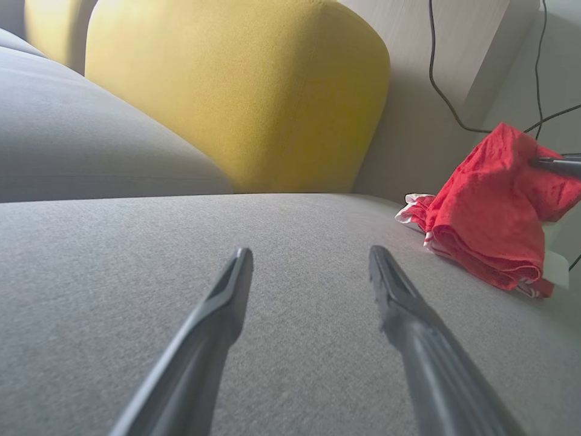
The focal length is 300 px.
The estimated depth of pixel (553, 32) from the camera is 65 centimetres.
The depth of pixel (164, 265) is 18 centimetres.
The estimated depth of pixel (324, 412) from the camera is 12 centimetres.
